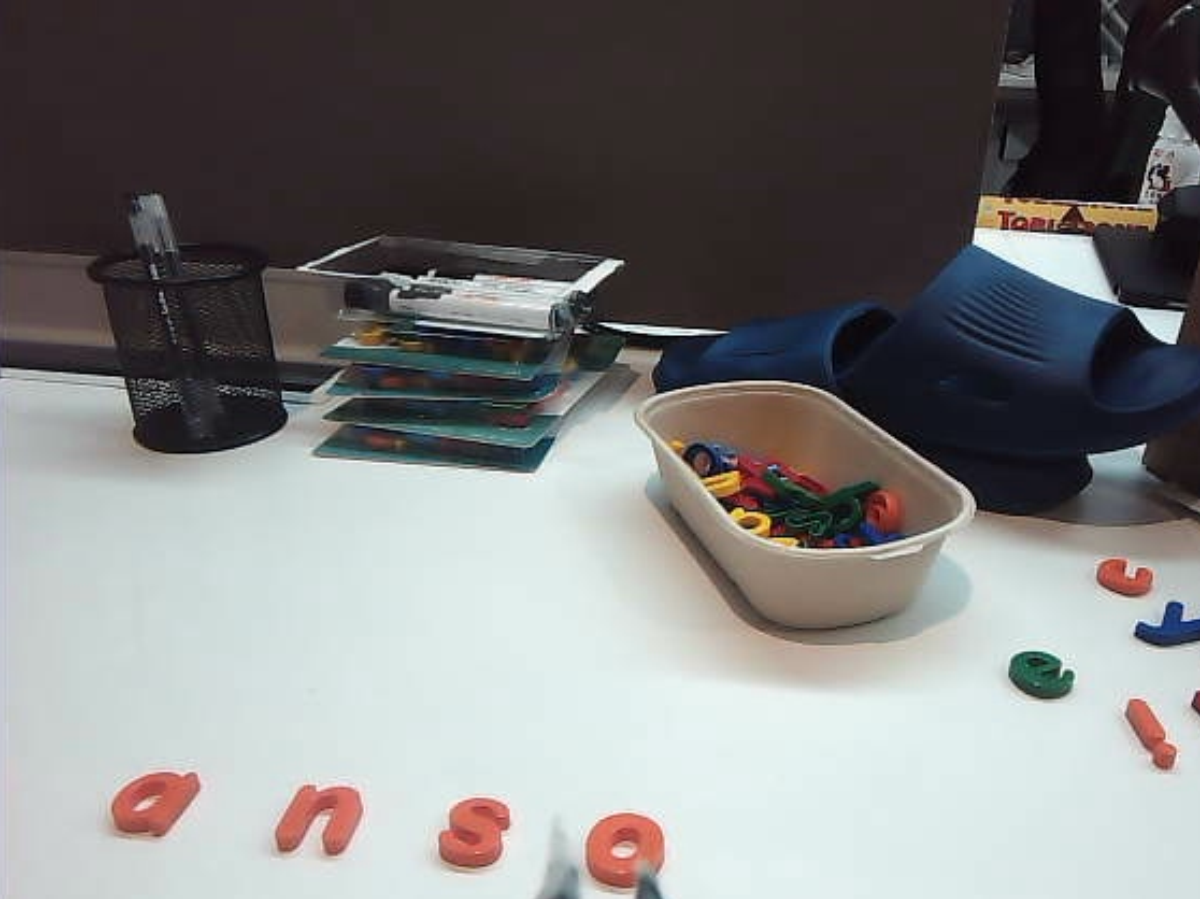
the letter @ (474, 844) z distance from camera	31 centimeters
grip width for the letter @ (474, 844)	2 centimeters
